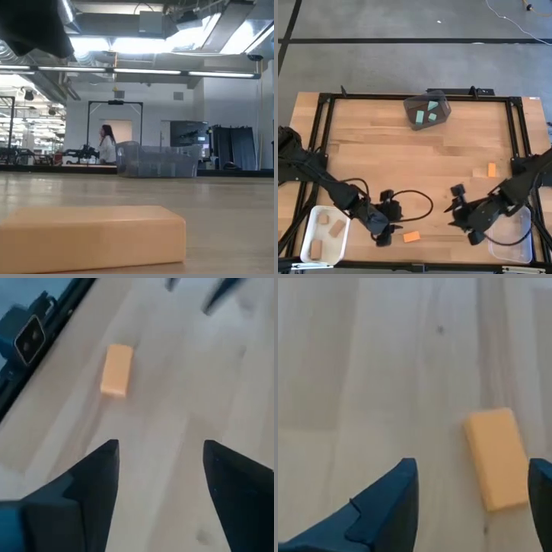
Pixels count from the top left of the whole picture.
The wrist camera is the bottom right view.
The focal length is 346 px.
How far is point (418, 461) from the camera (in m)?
0.22
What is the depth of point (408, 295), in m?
0.27
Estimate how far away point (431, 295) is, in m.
0.27
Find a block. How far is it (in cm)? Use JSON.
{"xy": [498, 459], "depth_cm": 21.8}
